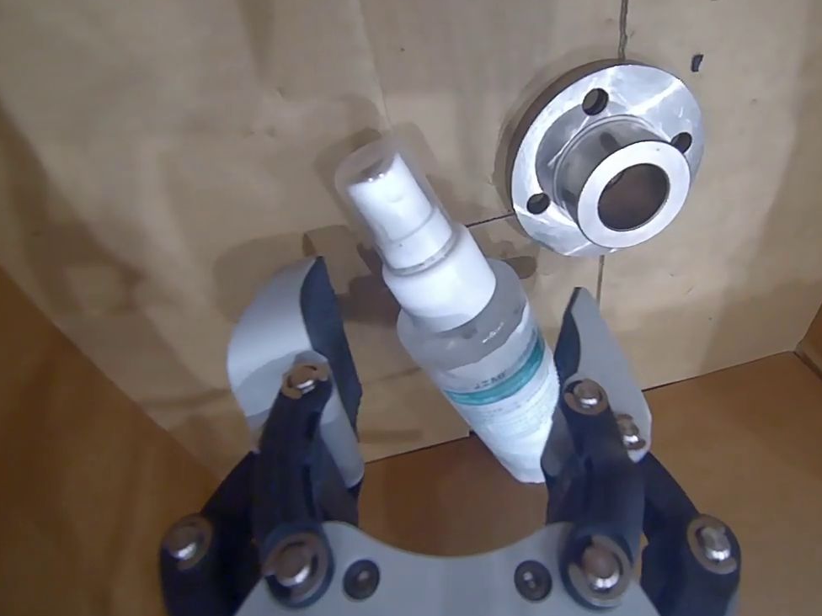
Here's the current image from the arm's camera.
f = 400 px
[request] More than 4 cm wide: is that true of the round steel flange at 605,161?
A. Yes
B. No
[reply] A
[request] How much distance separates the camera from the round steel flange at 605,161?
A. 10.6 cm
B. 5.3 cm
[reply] A
